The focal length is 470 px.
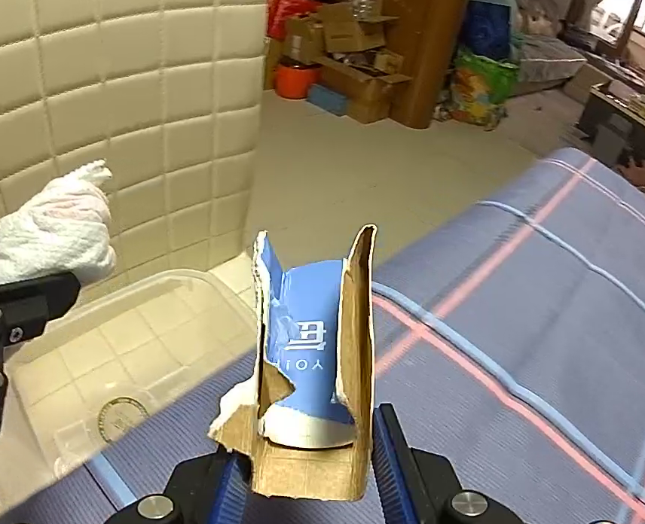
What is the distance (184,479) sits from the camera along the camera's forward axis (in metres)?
0.085

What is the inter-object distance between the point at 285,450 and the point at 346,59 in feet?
7.428

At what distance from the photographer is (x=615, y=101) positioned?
8.505 feet

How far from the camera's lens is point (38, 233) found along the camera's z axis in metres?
0.138

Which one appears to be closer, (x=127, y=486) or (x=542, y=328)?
(x=127, y=486)

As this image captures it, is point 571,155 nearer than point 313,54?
Yes

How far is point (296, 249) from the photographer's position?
144.4 cm

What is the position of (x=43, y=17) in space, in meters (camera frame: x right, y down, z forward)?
(-0.242, -0.223, 0.313)

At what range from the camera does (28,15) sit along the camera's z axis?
0.301 metres

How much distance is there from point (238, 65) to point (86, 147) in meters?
0.189

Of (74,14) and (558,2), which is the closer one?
(74,14)

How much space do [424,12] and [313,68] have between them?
62.4 centimetres

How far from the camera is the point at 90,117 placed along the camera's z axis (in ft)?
1.319

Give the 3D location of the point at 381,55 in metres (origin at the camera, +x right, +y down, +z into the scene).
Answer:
(0.287, -1.005, 2.077)

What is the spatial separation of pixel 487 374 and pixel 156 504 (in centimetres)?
19.1

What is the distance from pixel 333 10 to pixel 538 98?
218.1 centimetres

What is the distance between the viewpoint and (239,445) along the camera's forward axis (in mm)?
96

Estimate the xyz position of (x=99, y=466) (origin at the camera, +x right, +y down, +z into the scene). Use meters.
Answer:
(-0.090, 0.081, 0.157)

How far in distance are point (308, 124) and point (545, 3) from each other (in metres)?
4.116

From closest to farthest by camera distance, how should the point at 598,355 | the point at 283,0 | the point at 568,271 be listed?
the point at 598,355, the point at 568,271, the point at 283,0

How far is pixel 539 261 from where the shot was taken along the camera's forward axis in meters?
0.306

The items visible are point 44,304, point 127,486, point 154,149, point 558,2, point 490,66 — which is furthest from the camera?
point 558,2

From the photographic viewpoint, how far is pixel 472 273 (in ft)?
0.921
